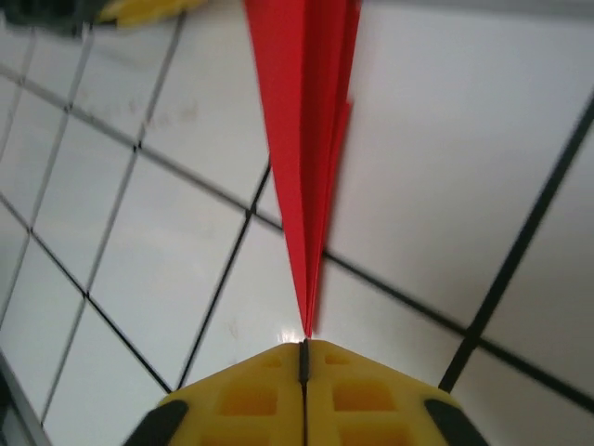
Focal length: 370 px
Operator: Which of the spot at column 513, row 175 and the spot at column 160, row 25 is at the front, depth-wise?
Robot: The spot at column 513, row 175
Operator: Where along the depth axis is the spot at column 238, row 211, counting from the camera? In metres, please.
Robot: 0.169 m
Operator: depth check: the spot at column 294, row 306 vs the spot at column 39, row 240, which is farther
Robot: The spot at column 39, row 240
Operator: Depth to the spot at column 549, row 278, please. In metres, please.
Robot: 0.104 m
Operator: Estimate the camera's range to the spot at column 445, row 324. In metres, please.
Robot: 0.117 m
